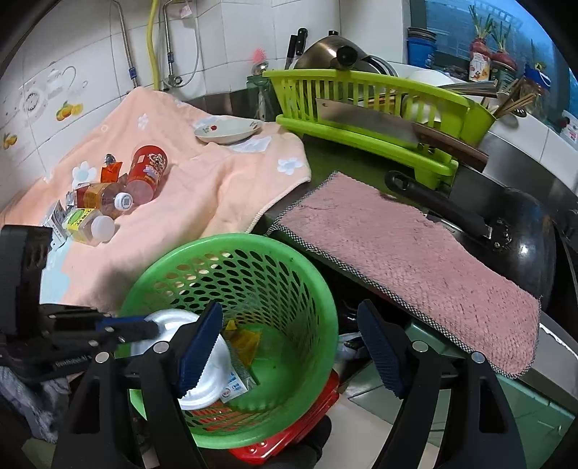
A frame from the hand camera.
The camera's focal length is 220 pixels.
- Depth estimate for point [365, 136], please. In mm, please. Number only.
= 335
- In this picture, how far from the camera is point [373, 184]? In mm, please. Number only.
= 321
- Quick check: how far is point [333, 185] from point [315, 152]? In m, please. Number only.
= 0.134
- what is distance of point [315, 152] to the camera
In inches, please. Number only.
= 16.2
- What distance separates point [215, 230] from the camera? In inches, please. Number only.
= 12.7
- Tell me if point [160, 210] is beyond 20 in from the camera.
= No.
